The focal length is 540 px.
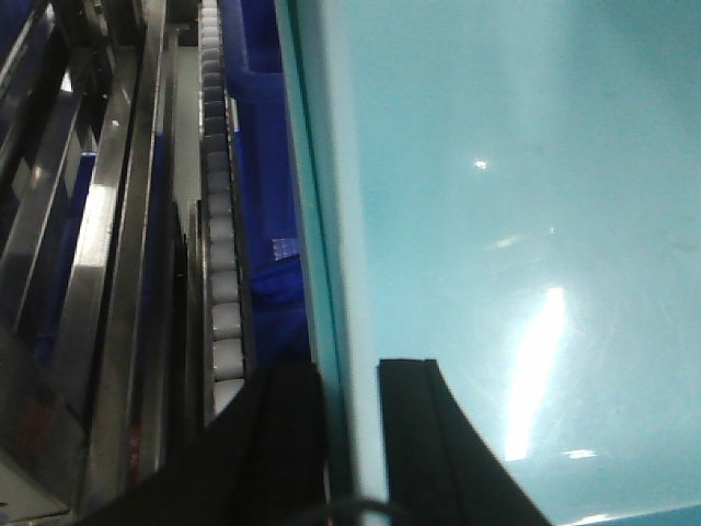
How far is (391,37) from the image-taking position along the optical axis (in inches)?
8.61

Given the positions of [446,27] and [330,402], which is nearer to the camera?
[330,402]

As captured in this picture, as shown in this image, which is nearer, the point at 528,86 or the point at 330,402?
the point at 330,402

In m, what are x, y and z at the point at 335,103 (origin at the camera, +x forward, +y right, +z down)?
(0.111, -0.001, -0.027)

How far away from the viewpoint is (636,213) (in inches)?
8.36

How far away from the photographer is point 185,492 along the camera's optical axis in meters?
0.068

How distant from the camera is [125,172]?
1.715ft

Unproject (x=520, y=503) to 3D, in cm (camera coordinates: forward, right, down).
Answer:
(6.8, 2.3, 3.3)

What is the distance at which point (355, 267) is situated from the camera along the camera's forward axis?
0.106 meters

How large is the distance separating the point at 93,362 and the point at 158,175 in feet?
0.711

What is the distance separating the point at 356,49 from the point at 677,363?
0.566 ft

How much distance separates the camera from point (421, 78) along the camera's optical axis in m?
0.216

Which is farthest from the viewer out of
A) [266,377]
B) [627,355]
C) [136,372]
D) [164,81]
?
[164,81]

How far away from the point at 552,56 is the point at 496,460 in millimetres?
184

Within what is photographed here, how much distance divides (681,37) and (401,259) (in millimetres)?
143

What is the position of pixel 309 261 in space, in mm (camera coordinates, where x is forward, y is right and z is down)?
(123, -7, 5)

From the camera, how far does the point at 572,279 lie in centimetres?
20.7

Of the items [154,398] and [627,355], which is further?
[154,398]

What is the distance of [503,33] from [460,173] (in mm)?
57

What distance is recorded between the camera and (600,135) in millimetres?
214

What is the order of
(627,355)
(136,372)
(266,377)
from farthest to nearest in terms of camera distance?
(136,372) → (627,355) → (266,377)

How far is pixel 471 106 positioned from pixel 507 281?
0.069 metres

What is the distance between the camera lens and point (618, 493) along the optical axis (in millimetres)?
194
